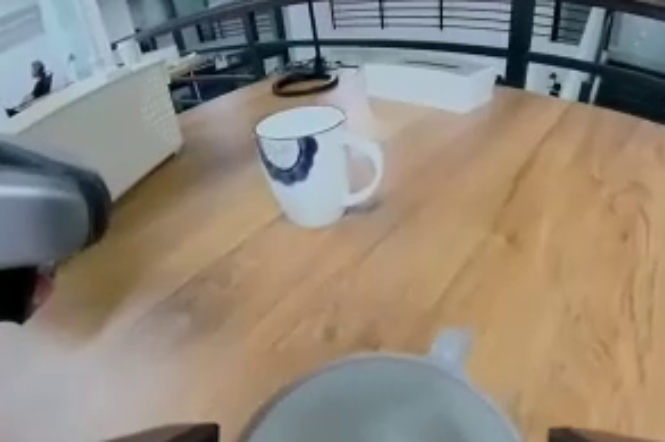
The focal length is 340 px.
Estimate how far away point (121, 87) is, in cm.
34.3
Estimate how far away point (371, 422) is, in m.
0.078
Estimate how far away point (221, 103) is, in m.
0.671
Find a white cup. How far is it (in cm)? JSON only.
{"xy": [305, 146], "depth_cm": 24.3}
